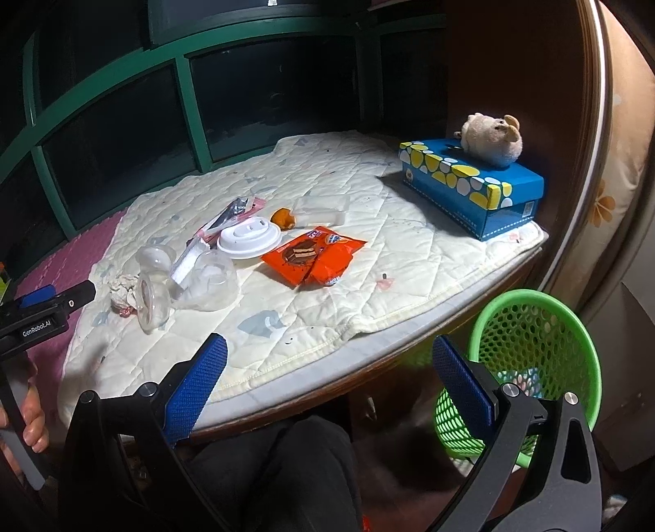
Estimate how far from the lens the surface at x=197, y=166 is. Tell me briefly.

About 70.3 cm from the camera.

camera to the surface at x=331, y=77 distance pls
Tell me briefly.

It's 70.4 cm away.

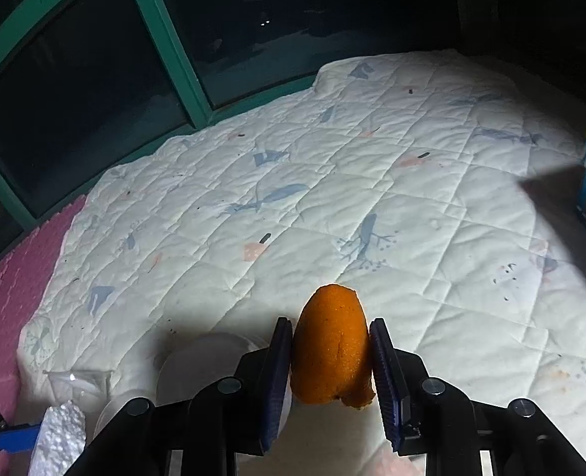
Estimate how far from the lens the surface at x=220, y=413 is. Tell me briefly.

About 6.8 cm from the camera.

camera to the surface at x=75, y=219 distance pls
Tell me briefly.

It's 48.6 cm away.

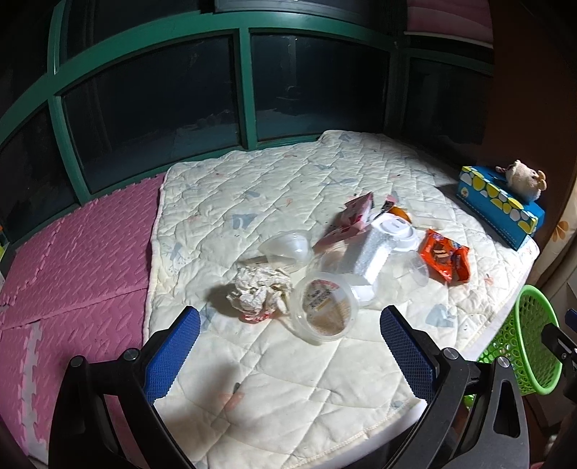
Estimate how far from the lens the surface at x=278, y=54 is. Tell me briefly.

About 49.7 cm from the camera.

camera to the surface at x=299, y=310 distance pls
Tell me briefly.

It's 22.1 cm away.

